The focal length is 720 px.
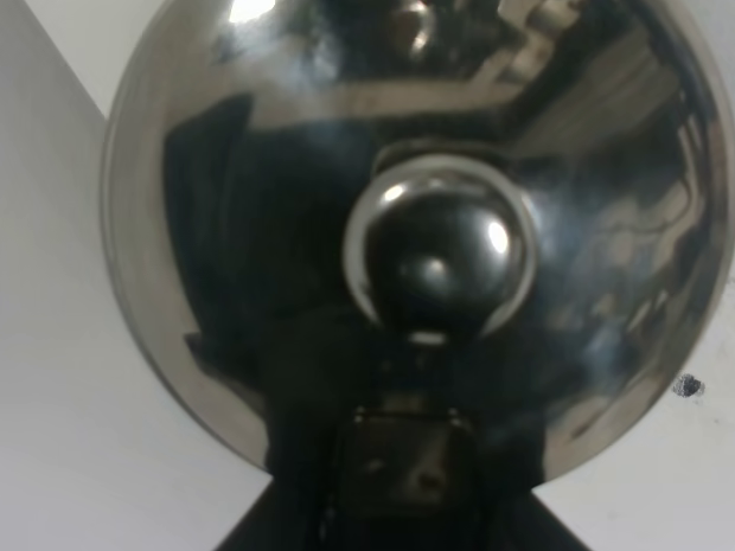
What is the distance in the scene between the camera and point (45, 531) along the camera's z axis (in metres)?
0.391

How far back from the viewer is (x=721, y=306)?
22.5 cm

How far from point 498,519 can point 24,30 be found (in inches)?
12.77

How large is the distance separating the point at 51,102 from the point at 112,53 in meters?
0.068

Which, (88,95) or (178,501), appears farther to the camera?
(178,501)

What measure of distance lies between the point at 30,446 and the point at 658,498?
310 mm

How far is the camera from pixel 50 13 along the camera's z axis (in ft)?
1.013

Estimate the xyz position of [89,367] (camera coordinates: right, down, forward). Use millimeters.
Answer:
(-145, 48, 379)

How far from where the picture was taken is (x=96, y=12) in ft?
0.958

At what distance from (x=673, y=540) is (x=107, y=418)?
0.281 m

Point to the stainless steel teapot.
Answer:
[432, 244]

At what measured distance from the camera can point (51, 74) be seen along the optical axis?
338 mm

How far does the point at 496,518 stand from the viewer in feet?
0.300

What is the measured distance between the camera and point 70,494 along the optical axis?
0.387 metres

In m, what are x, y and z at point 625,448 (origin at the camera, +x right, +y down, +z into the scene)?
(0.103, 0.069, 0.288)

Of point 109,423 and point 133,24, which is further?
point 109,423

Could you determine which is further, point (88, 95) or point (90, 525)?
point (90, 525)

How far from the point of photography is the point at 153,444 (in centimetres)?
38.6
